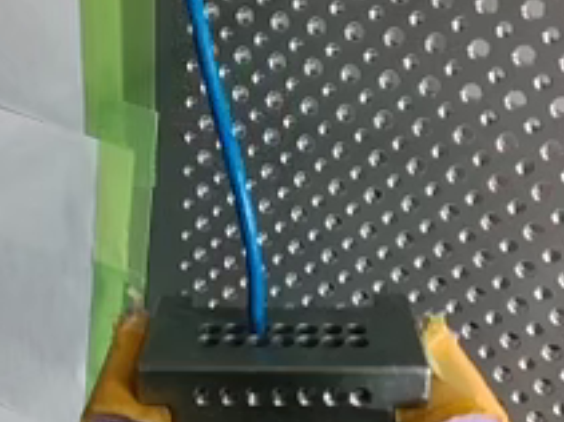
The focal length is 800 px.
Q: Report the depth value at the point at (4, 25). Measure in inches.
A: 19.2
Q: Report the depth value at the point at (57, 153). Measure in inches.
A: 19.7
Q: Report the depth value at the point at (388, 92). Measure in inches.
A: 15.5
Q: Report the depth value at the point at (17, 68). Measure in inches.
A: 19.4
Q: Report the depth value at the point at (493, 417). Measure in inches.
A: 4.8
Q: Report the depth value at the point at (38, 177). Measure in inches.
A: 20.2
